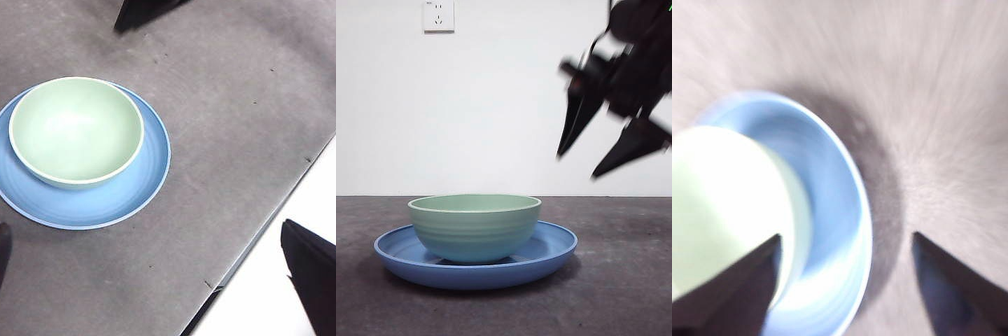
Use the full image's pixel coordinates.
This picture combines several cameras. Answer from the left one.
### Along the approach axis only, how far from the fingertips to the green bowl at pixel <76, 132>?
About 30.5 centimeters along the axis.

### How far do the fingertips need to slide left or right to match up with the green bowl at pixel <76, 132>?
From here, 8.6 centimeters to the left.

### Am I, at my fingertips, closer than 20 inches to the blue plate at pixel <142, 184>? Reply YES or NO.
YES

